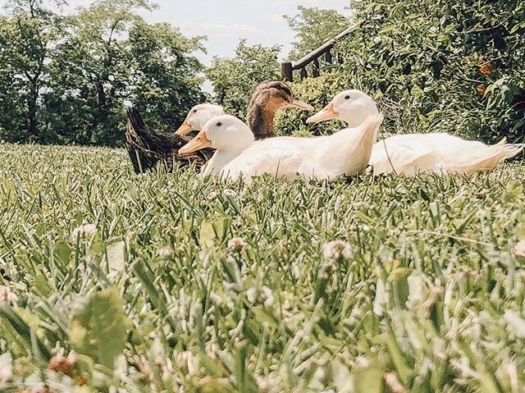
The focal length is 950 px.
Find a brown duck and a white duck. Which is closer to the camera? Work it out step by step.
Brown duck: pixel (170, 143), depth ≈ 239.3 cm
White duck: pixel (416, 144), depth ≈ 197.0 cm
Comparison: 197.0 < 239.3
Answer: white duck
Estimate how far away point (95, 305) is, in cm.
109.0
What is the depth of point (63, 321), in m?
1.118
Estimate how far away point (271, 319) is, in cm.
112.4
